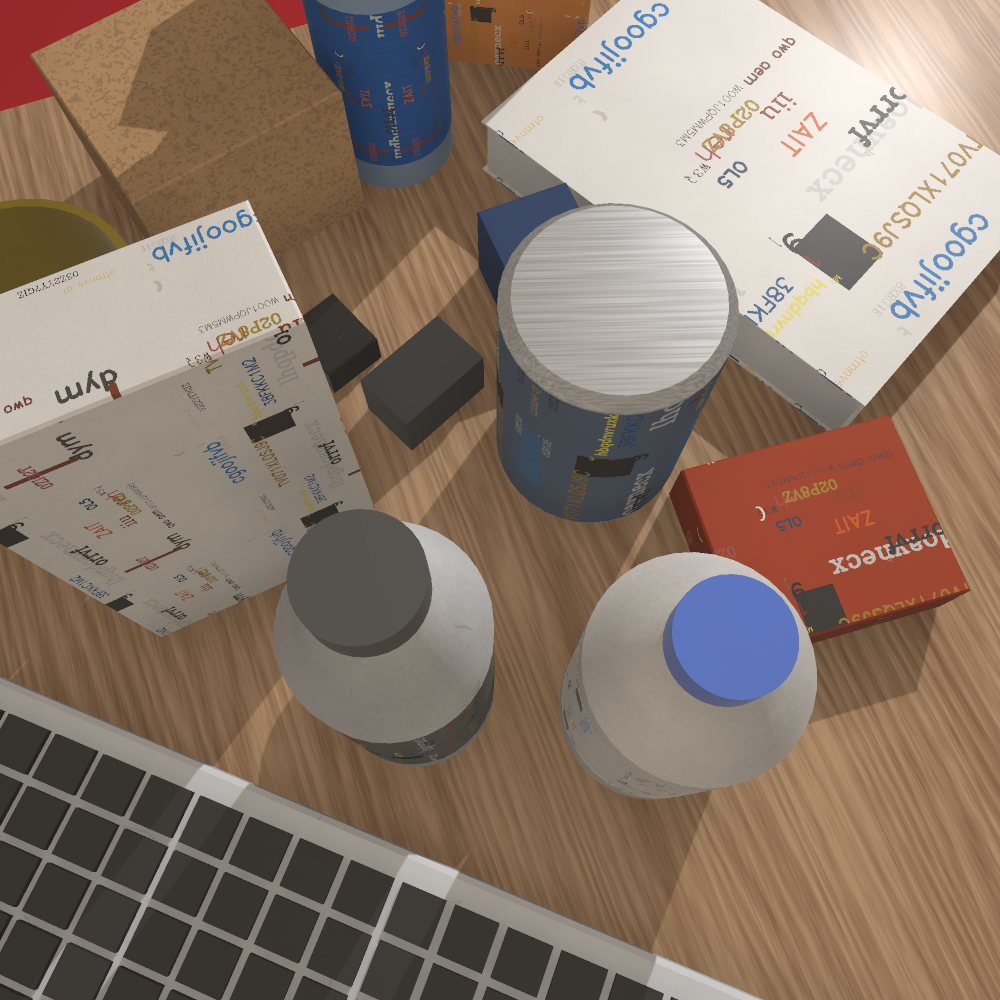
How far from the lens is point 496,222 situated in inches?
14.66

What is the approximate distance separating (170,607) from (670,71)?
309 mm

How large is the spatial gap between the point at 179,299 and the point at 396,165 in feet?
0.735

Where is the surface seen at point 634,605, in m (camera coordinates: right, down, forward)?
(0.036, 0.029, 0.250)

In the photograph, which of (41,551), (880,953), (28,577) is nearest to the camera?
(41,551)

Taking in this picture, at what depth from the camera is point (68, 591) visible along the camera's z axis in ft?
1.183

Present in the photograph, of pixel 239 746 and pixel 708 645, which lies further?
pixel 239 746

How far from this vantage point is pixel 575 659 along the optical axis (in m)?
0.281

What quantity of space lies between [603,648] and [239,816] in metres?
0.150

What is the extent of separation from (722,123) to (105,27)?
255 mm

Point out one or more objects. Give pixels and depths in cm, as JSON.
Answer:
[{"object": "box", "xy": [168, 424], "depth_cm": 22.5}, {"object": "bottle", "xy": [388, 636], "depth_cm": 19.2}]

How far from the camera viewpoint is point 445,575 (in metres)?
0.226

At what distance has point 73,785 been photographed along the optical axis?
0.320m

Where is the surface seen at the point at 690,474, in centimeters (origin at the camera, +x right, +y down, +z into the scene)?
(7.2, -1.0, 34.9)

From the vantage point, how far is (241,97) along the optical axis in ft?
1.159

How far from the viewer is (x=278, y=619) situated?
0.239m

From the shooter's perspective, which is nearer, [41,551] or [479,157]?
[41,551]

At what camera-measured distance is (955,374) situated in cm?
39.4
